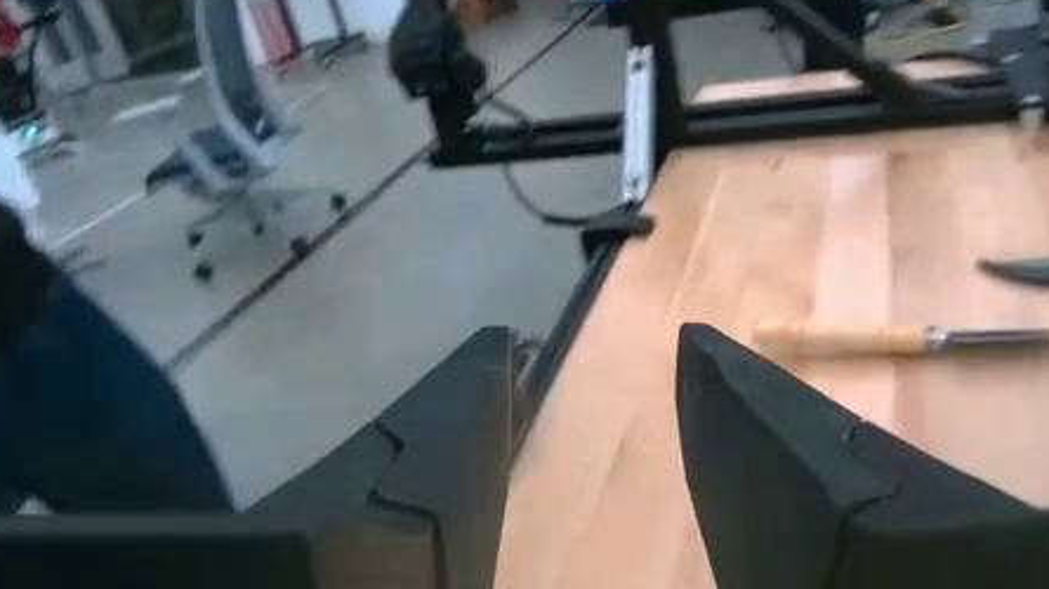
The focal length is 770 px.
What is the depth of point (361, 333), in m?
2.31
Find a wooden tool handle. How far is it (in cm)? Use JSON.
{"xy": [786, 338], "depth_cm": 45.5}
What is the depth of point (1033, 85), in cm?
63.7
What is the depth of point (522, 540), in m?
0.38
